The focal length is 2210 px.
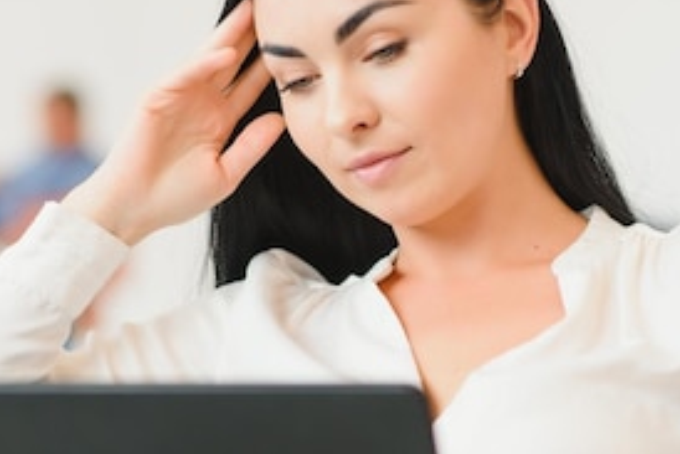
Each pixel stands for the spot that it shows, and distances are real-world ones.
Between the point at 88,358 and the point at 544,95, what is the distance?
0.46 meters

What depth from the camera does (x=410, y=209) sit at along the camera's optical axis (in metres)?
1.81

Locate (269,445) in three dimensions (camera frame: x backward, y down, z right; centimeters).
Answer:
(-119, 12, -4)

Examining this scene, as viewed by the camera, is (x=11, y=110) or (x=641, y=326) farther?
(x=11, y=110)

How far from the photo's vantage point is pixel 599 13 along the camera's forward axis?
22.8 feet

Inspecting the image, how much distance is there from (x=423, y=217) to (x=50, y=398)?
2.13ft

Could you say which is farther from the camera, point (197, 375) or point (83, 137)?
point (83, 137)

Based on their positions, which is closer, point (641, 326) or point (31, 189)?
point (641, 326)

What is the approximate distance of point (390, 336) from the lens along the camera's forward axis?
184cm

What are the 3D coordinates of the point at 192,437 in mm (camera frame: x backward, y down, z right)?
(-1200, 114, -80)

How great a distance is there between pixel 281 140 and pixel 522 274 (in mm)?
284

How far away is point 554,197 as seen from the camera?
193 cm

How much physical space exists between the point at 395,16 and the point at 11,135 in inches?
242

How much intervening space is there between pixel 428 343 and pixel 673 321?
0.21m

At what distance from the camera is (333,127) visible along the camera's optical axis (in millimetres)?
1772

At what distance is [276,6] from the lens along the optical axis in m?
1.82

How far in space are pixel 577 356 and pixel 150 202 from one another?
43cm

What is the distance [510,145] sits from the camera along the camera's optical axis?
1.91m

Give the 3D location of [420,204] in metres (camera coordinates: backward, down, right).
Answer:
(-1.81, -0.02, 0.07)

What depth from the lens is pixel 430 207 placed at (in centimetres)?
182

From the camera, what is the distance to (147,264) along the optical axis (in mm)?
7789
